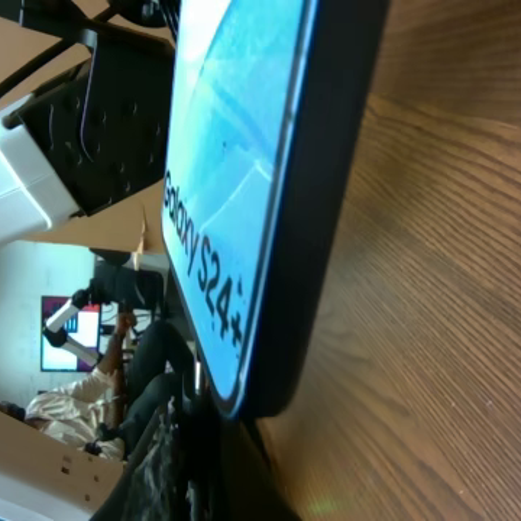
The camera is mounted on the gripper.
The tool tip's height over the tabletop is 6.2 inches.
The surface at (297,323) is 6.3 inches above the tabletop.
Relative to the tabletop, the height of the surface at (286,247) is 6.4 inches.
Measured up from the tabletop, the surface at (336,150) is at 6.3 inches.
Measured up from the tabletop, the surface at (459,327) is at 0.0 inches.
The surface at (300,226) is 6.3 inches above the tabletop.
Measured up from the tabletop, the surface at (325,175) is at 6.3 inches.
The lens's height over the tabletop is 7.1 inches.
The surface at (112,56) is 7.2 inches above the tabletop.
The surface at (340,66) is 6.3 inches above the tabletop.
